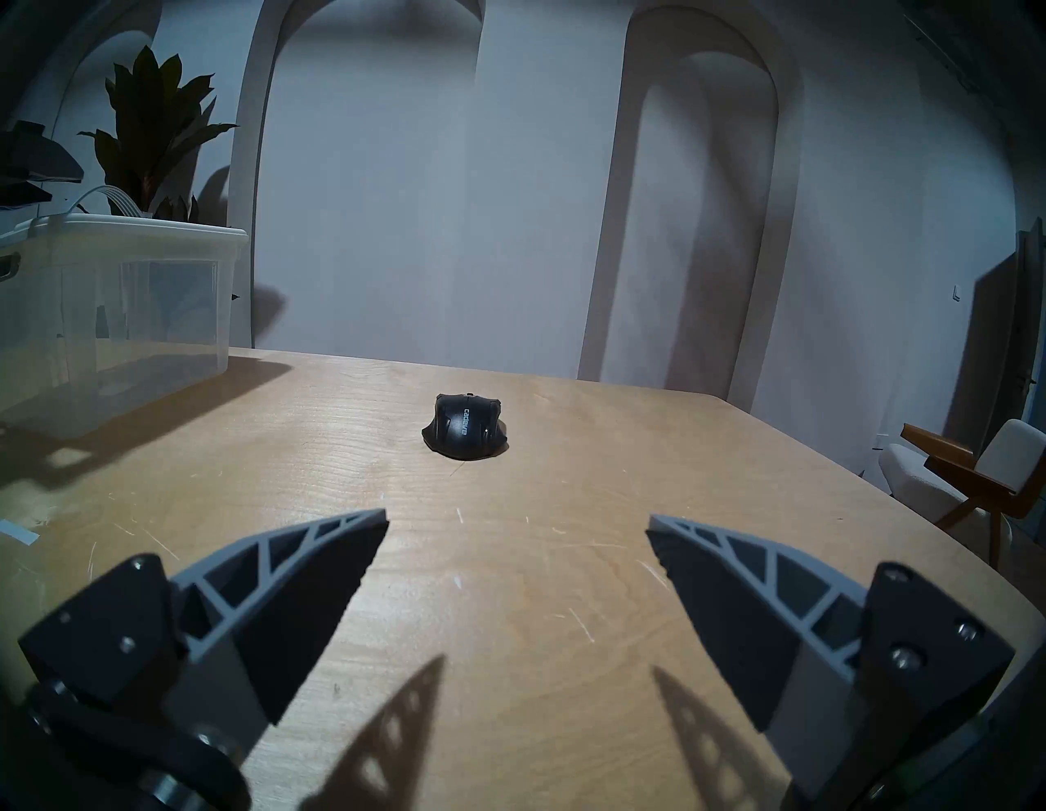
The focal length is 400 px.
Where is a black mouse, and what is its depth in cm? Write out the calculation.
Location: (466, 432)
Edge pixels: (423, 428), (500, 425)
Size in the image = √((500 - 423)² + (428 - 425)²) = 77 px
Real size ≈ 6.9 cm
Depth = focal length · real size / size in the image = 400 · 6.9 / 77 = 35.8 cm
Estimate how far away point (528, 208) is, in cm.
133.3
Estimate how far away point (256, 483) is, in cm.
24.7
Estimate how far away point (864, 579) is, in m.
0.210
